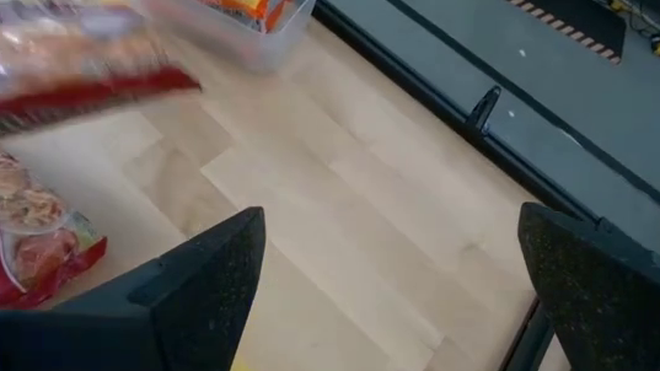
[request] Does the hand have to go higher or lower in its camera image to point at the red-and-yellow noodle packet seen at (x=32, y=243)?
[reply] Down
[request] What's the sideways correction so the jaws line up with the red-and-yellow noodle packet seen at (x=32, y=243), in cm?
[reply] Left by 23.3 cm
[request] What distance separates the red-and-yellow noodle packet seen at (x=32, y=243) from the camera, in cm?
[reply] 27.3 cm
